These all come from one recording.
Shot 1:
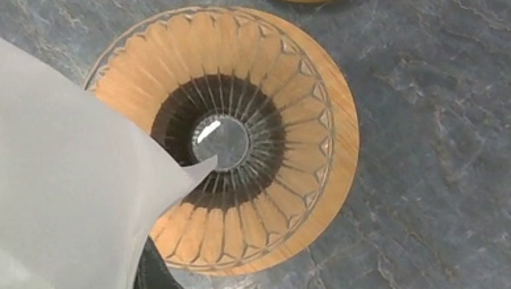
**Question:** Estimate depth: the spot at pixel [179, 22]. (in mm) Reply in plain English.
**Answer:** Roughly 258 mm.

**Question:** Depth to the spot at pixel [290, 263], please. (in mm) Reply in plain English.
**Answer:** Around 397 mm.

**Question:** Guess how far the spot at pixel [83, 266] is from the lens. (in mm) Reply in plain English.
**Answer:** Looks like 110 mm.

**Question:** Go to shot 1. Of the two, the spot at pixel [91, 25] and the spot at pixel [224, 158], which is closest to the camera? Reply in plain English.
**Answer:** The spot at pixel [224, 158] is in front.

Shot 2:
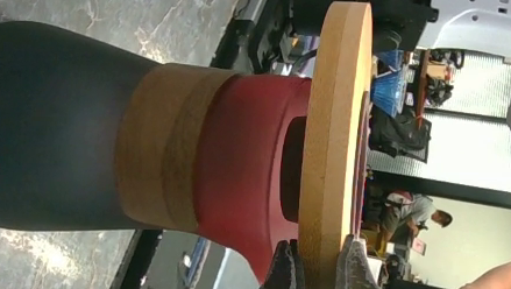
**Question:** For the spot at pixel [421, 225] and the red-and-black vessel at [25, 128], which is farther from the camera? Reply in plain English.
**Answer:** Looks like the spot at pixel [421, 225].

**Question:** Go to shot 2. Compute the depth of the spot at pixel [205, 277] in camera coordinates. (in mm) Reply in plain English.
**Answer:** The spot at pixel [205, 277] sits about 444 mm away.

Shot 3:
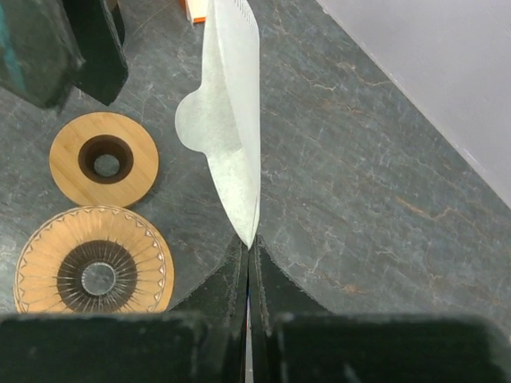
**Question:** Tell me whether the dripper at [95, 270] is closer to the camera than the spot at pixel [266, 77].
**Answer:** yes

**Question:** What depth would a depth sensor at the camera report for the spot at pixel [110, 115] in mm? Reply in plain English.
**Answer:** 463 mm from the camera.

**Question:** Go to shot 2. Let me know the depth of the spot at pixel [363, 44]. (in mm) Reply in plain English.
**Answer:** It's about 144 mm away.

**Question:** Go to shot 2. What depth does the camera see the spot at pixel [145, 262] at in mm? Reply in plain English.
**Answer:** I'd say 361 mm.

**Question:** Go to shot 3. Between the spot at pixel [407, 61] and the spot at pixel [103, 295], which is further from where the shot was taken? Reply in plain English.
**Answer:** The spot at pixel [407, 61] is the farther one.

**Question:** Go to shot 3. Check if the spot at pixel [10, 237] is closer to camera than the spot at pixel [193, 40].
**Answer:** yes

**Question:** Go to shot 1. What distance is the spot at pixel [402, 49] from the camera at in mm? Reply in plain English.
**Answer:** 394 mm or so.

